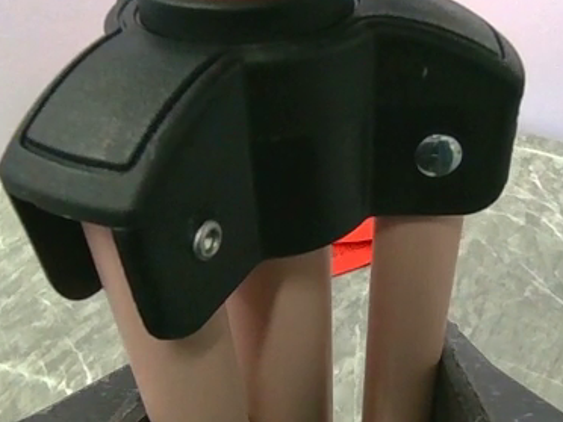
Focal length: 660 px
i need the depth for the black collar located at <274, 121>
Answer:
About 7.5 cm
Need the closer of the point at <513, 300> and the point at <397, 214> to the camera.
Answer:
The point at <397, 214>
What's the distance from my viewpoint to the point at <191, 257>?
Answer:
About 7.2 cm
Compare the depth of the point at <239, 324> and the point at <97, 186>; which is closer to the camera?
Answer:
The point at <97, 186>
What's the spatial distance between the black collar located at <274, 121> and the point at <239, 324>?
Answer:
About 3.2 cm
